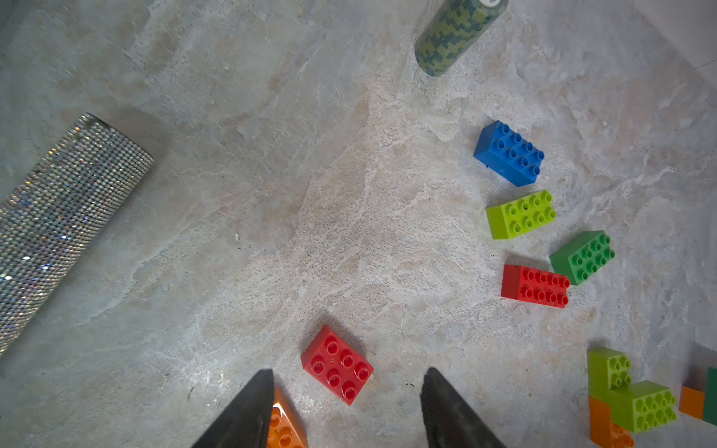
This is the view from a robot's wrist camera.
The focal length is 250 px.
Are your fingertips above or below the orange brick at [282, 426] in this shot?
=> Above.
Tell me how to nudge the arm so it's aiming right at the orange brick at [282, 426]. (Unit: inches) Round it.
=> Left: 2 inches / down: 4 inches.
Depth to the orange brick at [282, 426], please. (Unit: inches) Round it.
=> 7 inches.
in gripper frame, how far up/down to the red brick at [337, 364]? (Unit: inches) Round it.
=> Down: 3 inches.
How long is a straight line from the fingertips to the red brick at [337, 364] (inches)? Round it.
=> 4 inches.
